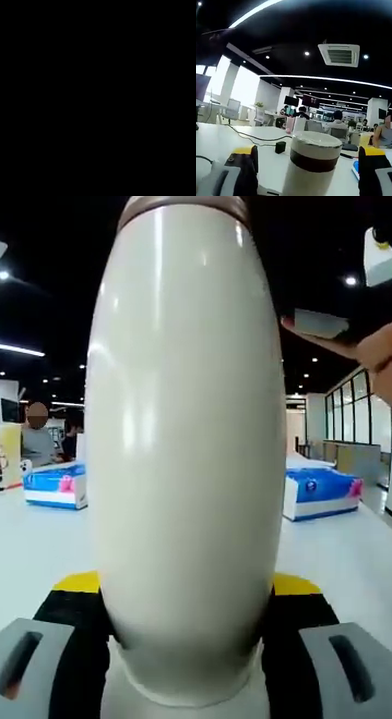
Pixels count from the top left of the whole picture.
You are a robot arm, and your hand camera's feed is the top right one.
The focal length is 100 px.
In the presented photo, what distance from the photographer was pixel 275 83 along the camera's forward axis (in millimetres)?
6845

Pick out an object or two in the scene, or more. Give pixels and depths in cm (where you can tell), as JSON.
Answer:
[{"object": "pale lid", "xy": [317, 139], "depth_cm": 10.1}, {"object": "cable", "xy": [263, 145]}]

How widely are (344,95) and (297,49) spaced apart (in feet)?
12.69

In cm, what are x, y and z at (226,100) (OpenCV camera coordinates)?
(-321.8, 8.5, 409.2)

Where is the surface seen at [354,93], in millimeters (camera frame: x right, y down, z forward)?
(3414, -302, 5080)

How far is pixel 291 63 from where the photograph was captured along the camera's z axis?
4095 millimetres

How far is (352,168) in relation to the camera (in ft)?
1.14

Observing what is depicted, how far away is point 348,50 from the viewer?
190.8cm

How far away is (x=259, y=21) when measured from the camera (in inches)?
81.58

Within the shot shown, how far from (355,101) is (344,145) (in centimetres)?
537.7

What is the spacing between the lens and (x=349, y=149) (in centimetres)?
67.5

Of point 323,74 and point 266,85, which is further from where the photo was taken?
point 266,85

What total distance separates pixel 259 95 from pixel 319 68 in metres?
3.84

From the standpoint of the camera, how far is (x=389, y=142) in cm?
93.8

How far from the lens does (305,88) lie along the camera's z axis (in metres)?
6.33

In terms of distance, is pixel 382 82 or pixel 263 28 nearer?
pixel 263 28

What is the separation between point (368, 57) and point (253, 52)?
4239mm

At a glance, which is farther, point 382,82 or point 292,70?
point 292,70
